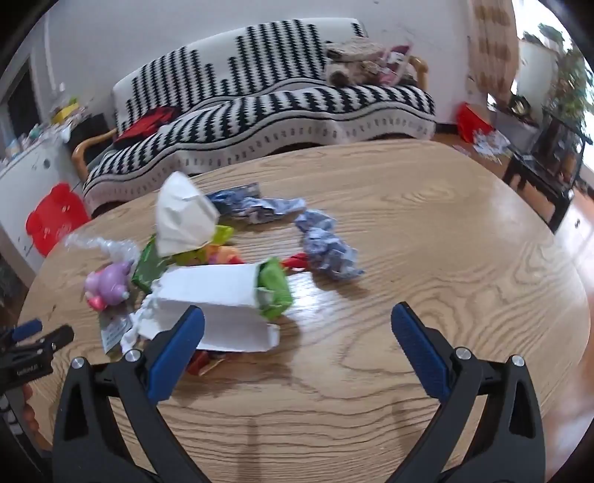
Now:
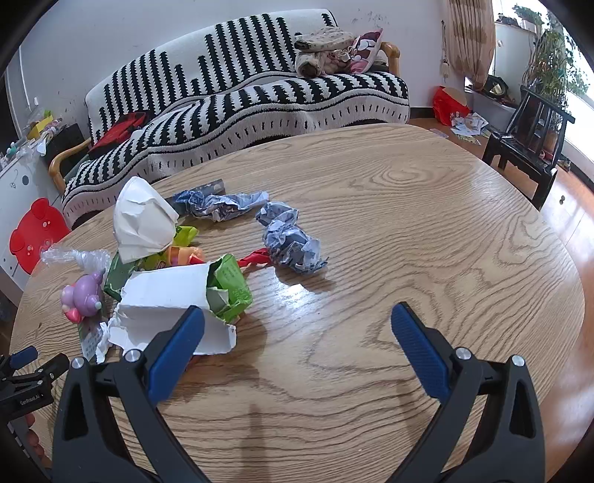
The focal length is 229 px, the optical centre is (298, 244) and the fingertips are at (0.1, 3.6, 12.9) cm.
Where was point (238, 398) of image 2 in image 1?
[269, 396]
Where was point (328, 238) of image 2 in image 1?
[362, 248]
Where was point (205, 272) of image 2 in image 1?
[251, 272]
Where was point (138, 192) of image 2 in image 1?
[180, 187]
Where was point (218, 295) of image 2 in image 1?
[263, 295]
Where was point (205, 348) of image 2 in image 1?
[242, 345]
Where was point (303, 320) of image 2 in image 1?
[338, 324]
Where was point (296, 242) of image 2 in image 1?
[336, 250]
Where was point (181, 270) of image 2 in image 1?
[225, 268]
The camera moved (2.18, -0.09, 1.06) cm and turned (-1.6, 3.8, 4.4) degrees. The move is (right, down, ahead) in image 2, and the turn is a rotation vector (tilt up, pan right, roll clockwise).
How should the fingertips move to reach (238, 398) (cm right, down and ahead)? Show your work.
Same point in image 1: (269, 396)
Lens distortion: too large to triangulate
Estimated depth ≈ 13.6 cm
Right of the camera ≈ -4.4 cm
Down from the camera ≈ 11.3 cm
Offset = (right, down, depth) - fingertips = (-4.4, 11.3, 13.6) - (0.1, 3.6, 12.9) = (-4.5, 7.7, 0.7) cm
Would closing now pinch that exact spot? no
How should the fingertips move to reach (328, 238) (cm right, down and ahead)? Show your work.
Same point in image 1: (362, 248)
Lens distortion: too large to triangulate
Estimated depth ≈ 22.7 cm
Right of the camera = (x - centre x) × depth / focal length = (328 - 298) × 22.7 / 229 = 3.0 cm
Down from the camera = (y - centre y) × depth / focal length = (238 - 244) × 22.7 / 229 = -0.6 cm
Offset = (right, down, depth) - fingertips = (3.0, -0.6, 22.7) - (0.1, 3.6, 12.9) = (2.9, -4.2, 9.8) cm
Would closing now pinch that exact spot? no
